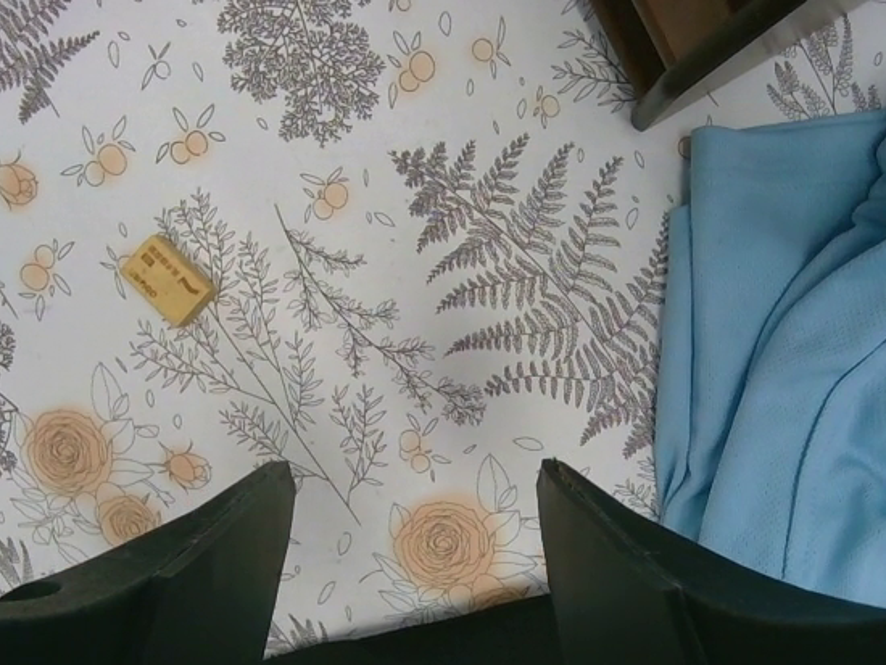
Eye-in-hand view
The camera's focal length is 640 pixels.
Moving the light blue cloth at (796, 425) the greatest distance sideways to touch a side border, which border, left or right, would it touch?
left

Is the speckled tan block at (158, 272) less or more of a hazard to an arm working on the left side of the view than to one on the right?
more

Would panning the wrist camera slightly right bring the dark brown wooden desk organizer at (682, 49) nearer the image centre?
yes

